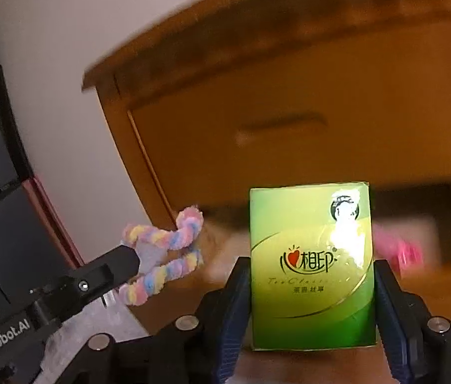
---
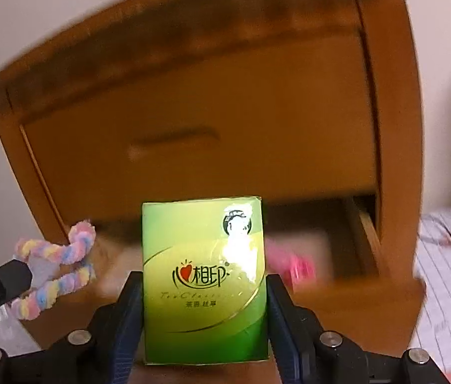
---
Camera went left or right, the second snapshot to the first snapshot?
left
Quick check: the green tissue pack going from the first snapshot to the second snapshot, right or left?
left
